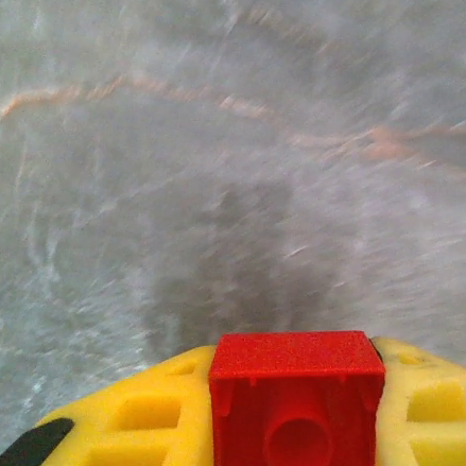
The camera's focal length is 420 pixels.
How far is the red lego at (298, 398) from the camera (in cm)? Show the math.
True span ≈ 2.8 cm
Edge pixels: (211, 398), (379, 398)
Apparent span = 379 - 211 = 168 px
Distance = focal length * true span / apparent span = 420 * 2.8 / 168 = 7.0 cm
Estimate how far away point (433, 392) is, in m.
0.070
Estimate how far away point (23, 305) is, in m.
0.113
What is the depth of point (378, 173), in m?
0.126
